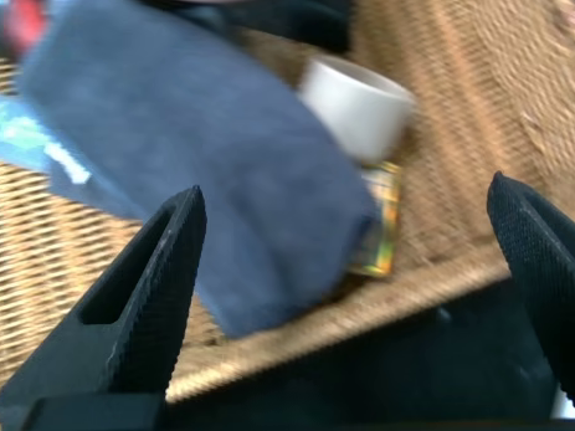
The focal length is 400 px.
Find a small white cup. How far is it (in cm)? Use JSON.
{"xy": [359, 102], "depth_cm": 19.6}
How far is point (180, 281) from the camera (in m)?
0.102
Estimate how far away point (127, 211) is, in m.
0.207
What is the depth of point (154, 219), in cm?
10.3
